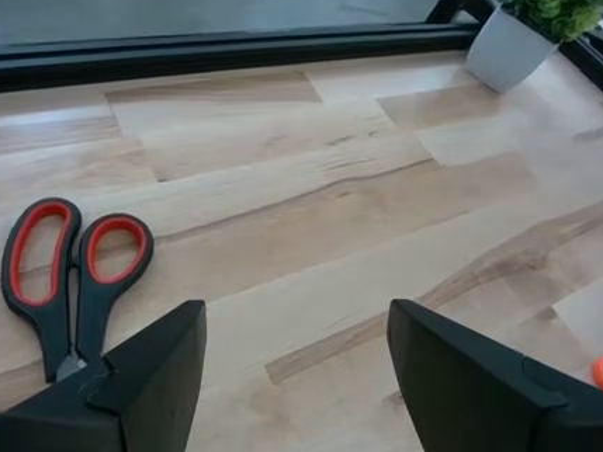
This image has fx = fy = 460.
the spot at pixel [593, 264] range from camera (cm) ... 39.6
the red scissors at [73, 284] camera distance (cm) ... 23.0
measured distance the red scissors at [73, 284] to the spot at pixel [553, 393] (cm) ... 22.7
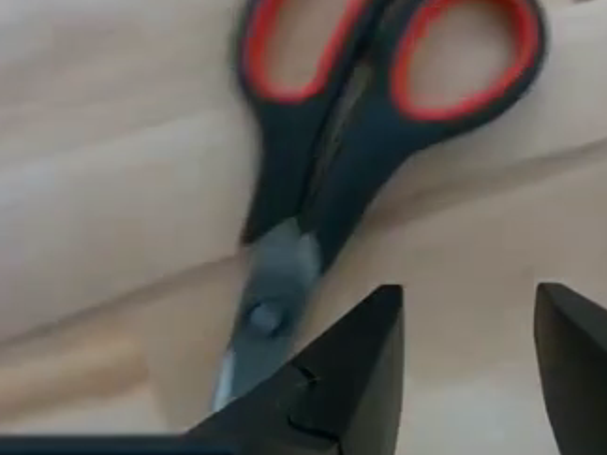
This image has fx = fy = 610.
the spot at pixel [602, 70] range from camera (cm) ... 15.8
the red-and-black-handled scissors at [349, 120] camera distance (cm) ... 15.7
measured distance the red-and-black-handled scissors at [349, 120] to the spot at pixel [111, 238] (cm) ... 6.9
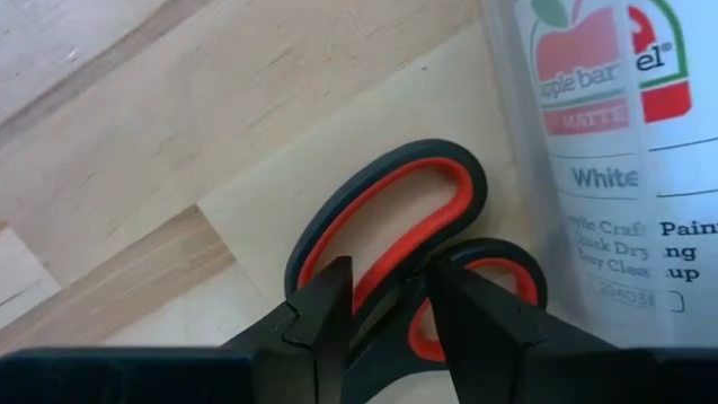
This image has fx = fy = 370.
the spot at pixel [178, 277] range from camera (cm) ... 11.6
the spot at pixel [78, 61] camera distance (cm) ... 10.3
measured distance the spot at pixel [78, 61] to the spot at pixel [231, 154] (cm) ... 4.9
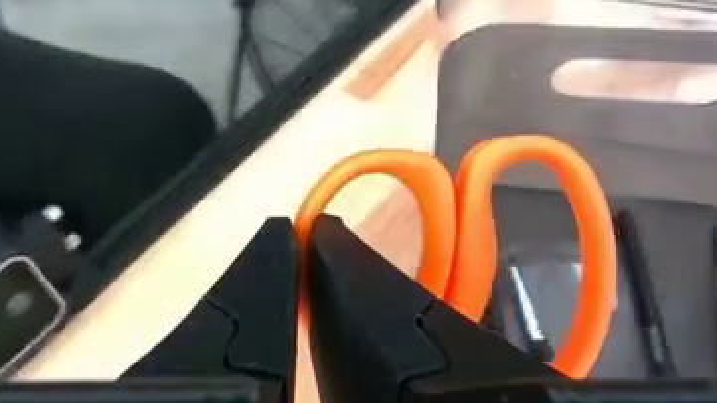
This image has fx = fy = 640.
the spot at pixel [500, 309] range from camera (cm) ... 25.3
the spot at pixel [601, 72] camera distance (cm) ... 24.2
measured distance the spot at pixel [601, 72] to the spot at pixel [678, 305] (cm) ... 8.8
